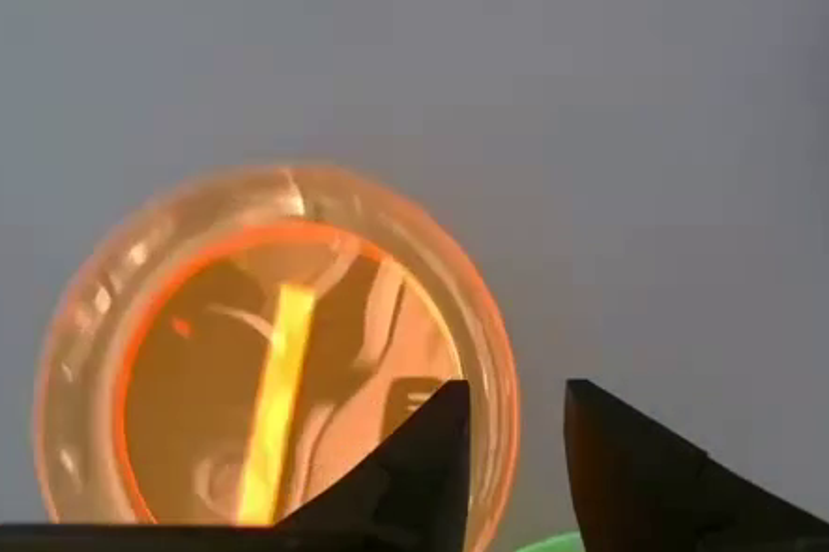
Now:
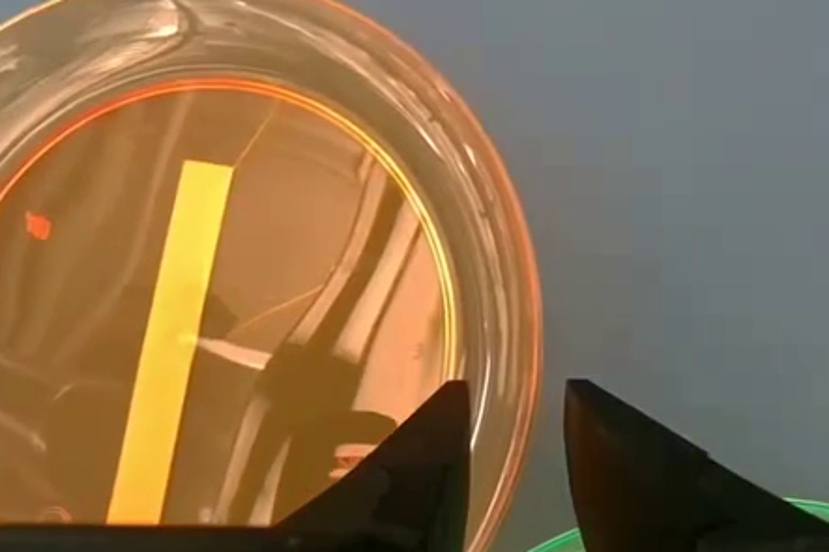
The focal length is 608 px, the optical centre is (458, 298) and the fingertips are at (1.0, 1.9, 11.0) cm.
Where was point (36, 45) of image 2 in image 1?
[181, 216]
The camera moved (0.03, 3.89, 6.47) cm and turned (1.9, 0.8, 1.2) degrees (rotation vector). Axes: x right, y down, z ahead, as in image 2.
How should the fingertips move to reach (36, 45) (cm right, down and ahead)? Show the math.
Same point in image 1: (181, 216)
Lens distortion: small
Corrected for the turn = (181, 216) rotated by (-1.9, -0.8, -1.2) degrees = (170, 242)
Disparity in y = 242 − 45 = 197 px
Pixels from centre = 242 − 298 = -56 px
Depth = (focal length × move down − pixels from centre × move ahead) ÷ disparity = (608 × 3.89 − (-56) × 6.47) ÷ 197 = (2365.12 − (-362.32)) ÷ 197 = 2727.44 ÷ 197 = 13.8 cm
Right of the camera ≈ -9.7 cm
Down from the camera ≈ -5.9 cm
From the fingertips = (right, down, depth) − fingertips = (-9.7, -5.9, 13.8) − (1.0, 1.9, 11.0) = (-10.7, -7.8, 2.8) cm
Is that point where the fingertips would close? no
